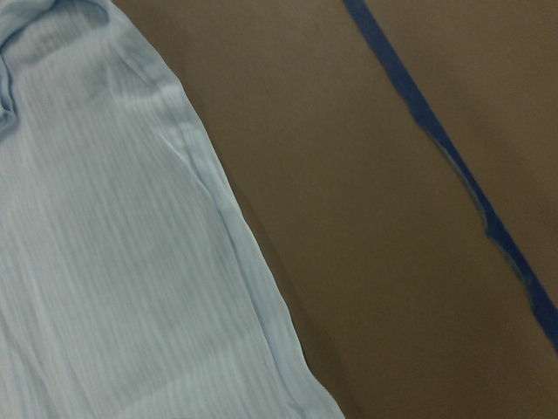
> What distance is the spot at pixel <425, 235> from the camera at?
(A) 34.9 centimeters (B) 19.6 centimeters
(B) 19.6 centimeters
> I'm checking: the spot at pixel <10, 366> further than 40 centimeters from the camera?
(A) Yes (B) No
(B) No
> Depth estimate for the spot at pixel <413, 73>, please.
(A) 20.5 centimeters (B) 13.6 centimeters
(A) 20.5 centimeters
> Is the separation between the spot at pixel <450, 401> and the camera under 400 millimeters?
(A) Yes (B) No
(A) Yes
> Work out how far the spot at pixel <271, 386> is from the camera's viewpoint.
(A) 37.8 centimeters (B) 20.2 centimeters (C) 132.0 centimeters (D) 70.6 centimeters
(B) 20.2 centimeters
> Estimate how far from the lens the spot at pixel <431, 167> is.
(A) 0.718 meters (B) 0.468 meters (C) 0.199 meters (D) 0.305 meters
(C) 0.199 meters
